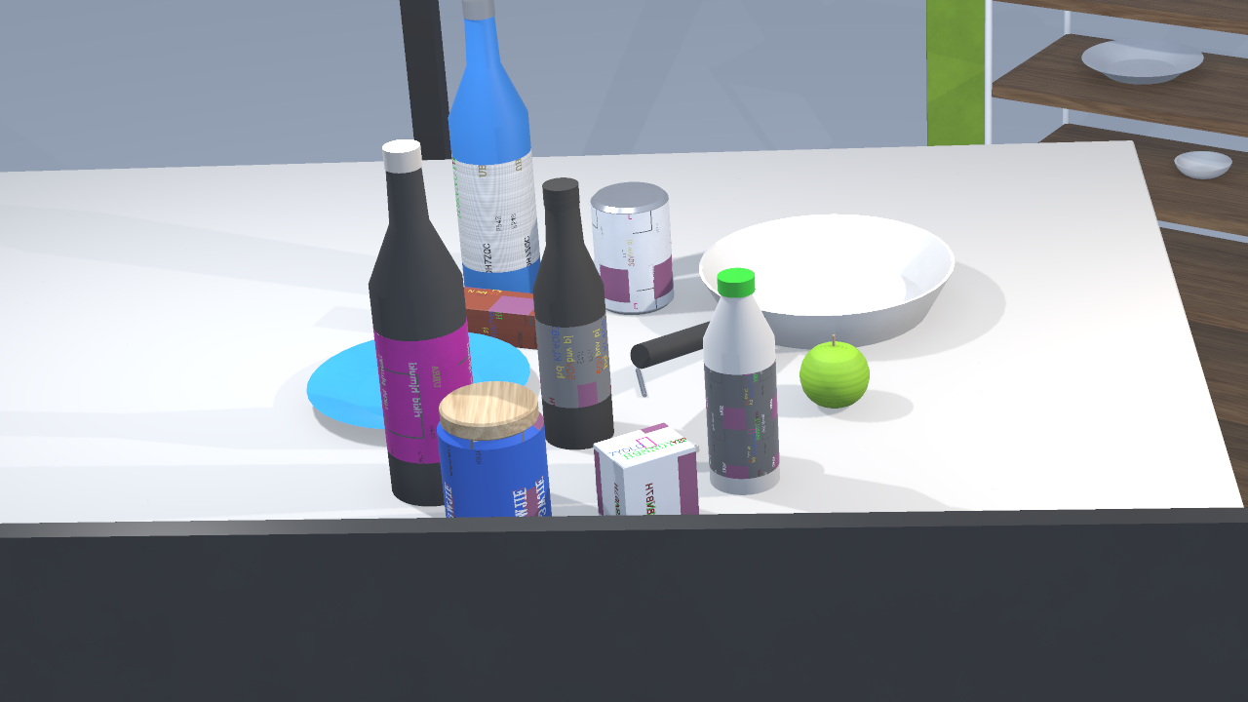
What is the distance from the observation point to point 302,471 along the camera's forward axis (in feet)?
6.76

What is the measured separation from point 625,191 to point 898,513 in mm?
770

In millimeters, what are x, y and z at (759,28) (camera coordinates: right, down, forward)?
(311, -743, 5594)

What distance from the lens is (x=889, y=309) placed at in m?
2.19

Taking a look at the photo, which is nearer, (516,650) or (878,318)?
(516,650)

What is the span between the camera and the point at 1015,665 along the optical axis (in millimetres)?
1620

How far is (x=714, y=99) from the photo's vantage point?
5172 mm

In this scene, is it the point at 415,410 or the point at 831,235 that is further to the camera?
the point at 831,235

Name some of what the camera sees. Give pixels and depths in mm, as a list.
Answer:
- jar [493,452]: 1864 mm
- bottle [741,390]: 1936 mm

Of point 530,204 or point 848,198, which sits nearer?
point 530,204

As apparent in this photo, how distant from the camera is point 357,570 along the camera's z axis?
1.63 meters

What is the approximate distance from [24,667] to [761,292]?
888 mm

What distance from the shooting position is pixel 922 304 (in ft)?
7.27

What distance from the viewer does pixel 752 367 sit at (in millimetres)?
1929

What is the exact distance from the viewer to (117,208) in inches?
104.22

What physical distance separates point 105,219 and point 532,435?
910 mm

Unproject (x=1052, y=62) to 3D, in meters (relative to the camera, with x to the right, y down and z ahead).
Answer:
(0.617, -0.415, 3.493)

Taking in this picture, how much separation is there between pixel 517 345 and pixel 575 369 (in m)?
0.23
